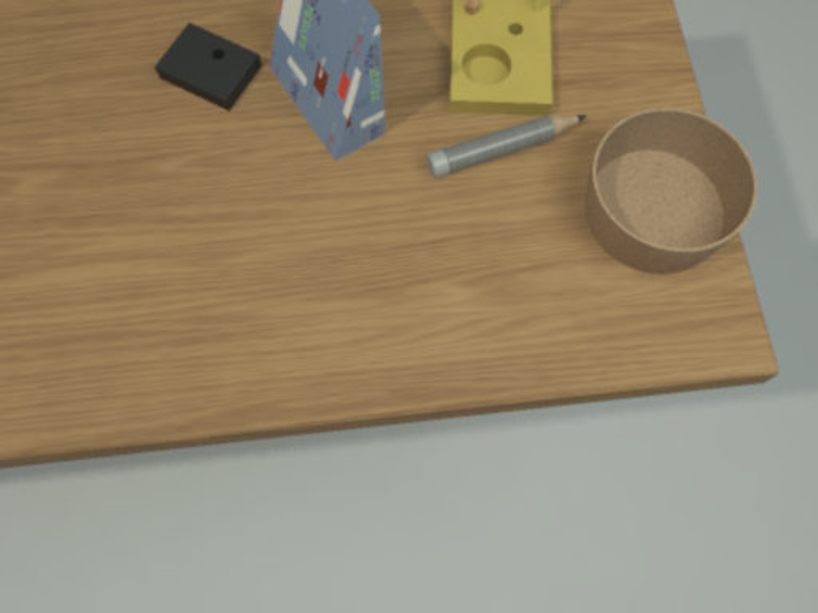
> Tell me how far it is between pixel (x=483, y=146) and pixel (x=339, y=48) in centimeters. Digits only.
12.3
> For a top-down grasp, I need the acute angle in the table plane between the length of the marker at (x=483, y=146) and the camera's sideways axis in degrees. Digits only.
20
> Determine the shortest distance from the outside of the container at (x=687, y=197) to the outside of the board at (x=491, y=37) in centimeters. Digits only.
5.5
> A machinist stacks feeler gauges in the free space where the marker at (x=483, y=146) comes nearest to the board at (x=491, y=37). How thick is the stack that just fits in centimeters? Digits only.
0.7
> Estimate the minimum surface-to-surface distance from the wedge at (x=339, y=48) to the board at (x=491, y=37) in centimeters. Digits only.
5.2
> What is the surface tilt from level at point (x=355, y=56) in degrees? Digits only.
71
